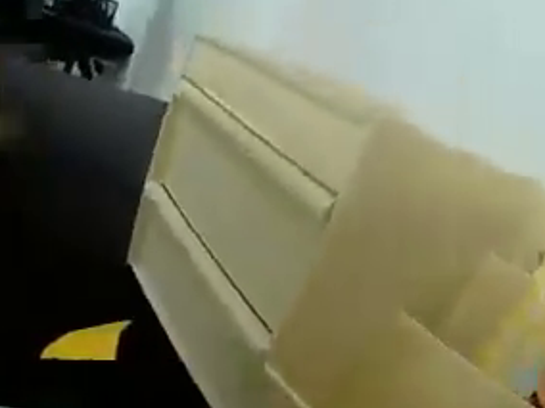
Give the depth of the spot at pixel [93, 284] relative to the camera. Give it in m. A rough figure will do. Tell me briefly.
It's about 0.22m away.
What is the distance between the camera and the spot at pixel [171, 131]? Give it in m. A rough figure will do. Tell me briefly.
0.21m from the camera.
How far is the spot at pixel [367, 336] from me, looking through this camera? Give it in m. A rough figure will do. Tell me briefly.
It's about 0.17m away.
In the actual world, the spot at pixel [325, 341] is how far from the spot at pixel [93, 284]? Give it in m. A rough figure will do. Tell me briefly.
0.14m
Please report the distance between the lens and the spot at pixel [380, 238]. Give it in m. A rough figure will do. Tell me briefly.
About 0.14m from the camera.
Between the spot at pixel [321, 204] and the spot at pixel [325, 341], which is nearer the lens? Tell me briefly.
The spot at pixel [321, 204] is in front.
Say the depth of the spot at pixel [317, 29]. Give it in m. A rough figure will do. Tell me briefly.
That's 0.52m.
